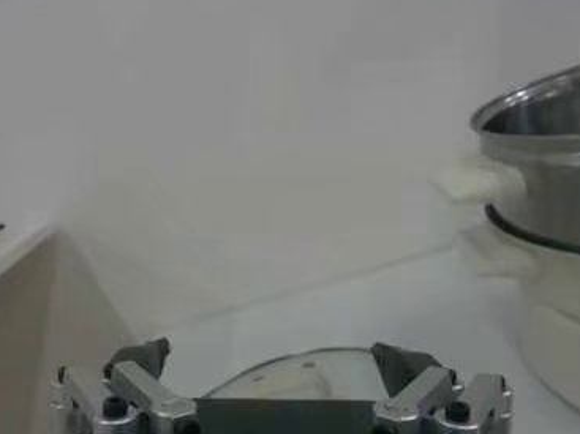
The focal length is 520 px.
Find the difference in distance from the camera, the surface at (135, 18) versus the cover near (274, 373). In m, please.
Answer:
0.088
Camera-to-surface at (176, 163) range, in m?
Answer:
0.686
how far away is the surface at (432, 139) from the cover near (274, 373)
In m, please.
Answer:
0.356
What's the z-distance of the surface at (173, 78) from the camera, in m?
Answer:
0.655
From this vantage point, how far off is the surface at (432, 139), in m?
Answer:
0.680
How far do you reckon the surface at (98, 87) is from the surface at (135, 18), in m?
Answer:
0.099
